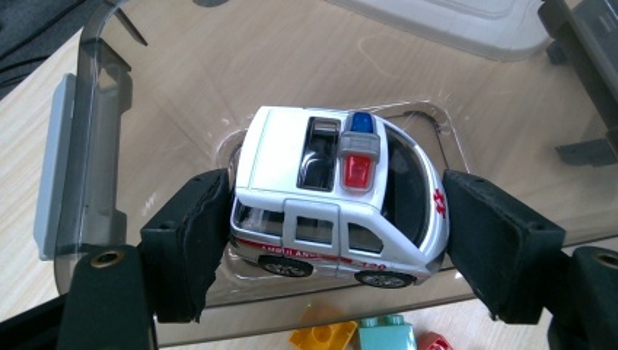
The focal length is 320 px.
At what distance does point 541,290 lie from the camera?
69 millimetres

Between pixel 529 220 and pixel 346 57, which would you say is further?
pixel 346 57

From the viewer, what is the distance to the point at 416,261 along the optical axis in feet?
0.279

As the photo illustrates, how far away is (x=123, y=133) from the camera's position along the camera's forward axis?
149mm

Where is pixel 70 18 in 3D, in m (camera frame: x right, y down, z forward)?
(-0.923, -0.609, 1.216)

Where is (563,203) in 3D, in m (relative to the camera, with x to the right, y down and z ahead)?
(0.191, 0.021, 0.235)

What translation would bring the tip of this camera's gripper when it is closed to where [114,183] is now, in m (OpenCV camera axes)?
(-0.094, -0.004, 0.022)

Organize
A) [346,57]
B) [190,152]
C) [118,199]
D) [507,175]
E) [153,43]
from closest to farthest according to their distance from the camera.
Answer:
[118,199] → [153,43] → [190,152] → [507,175] → [346,57]

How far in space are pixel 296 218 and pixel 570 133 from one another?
0.279 m

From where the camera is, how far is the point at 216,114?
276 millimetres

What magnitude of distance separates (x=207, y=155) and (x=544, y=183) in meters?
0.263

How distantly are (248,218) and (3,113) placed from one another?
1.117ft

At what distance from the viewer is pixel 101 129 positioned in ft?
0.445

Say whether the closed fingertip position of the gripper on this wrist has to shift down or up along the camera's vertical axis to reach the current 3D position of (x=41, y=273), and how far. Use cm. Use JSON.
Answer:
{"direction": "down", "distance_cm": 6.6}

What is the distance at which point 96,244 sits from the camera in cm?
11.8

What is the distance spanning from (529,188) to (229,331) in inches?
9.64

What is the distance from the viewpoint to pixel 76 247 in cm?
11.1

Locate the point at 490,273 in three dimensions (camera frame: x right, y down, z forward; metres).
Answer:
(0.044, 0.024, 0.076)

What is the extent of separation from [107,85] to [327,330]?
7.13 inches

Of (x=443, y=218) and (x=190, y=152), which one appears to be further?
(x=190, y=152)

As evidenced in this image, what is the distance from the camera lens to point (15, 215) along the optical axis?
0.254 metres

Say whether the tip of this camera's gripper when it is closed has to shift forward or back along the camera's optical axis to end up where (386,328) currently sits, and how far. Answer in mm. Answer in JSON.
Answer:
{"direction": "forward", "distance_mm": 71}

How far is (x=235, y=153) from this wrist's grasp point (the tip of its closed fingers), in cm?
16.5

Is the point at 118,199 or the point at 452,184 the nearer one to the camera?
the point at 452,184

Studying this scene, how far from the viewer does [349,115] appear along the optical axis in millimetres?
91

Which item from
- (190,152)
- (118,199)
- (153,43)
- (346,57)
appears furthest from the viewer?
(346,57)

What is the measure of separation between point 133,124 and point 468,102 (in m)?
0.252
